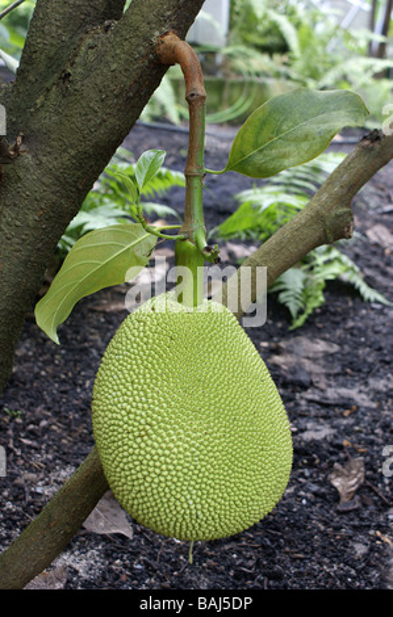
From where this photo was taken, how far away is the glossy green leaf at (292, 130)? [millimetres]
About 1165 millimetres
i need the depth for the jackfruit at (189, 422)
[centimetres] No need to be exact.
About 116 centimetres
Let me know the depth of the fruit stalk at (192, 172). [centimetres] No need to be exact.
About 112 centimetres
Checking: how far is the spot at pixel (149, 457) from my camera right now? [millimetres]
About 1151 millimetres
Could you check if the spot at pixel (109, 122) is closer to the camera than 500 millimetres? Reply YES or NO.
NO
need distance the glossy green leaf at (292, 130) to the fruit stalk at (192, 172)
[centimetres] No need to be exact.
About 14 centimetres
